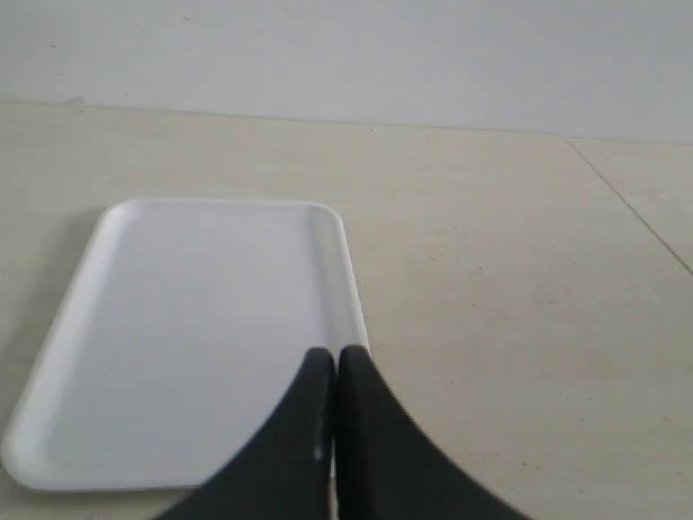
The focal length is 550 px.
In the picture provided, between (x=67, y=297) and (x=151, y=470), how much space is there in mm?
142

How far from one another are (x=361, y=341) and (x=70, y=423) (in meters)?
0.17

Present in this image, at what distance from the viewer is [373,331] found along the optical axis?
1.262 ft

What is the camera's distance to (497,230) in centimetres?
50.5

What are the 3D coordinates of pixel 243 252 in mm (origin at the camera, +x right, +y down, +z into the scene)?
(-82, -6, 438)

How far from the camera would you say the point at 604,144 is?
0.69 m

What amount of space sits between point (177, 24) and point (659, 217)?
0.53 m

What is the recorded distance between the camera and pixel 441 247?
0.47 metres

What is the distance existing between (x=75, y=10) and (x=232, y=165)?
0.751ft

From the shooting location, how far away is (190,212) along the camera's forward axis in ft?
1.55

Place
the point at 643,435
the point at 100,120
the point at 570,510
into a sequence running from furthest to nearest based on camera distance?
the point at 100,120
the point at 643,435
the point at 570,510

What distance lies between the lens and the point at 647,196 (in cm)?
58.7

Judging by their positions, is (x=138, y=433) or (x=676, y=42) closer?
(x=138, y=433)

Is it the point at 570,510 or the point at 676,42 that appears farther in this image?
the point at 676,42

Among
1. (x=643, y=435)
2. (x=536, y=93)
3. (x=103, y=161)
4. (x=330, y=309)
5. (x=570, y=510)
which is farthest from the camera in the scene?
(x=536, y=93)

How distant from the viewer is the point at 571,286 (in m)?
0.45

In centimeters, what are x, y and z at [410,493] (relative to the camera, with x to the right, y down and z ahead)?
(0.8, 2.9, 7.0)

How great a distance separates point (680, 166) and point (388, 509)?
2.373 ft

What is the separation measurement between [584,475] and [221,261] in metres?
0.28

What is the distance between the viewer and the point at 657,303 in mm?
442

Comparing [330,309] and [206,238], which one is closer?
[330,309]

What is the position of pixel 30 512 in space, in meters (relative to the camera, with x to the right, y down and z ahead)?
(-0.149, 0.119, 0.265)

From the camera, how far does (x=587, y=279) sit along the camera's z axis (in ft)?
1.50
